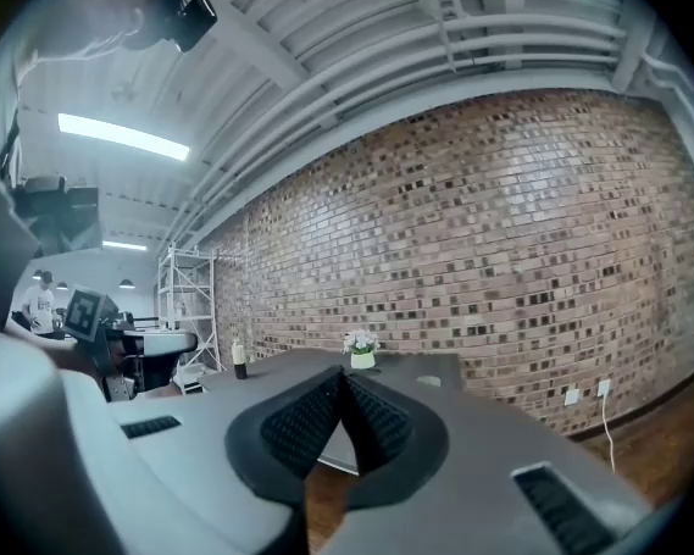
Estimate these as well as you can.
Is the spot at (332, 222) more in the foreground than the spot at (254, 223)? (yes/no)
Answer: yes
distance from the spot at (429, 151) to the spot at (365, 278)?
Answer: 0.95 metres
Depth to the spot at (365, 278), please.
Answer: 1.19 metres
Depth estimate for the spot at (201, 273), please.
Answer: 2.47 metres
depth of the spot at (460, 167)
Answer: 0.92 metres
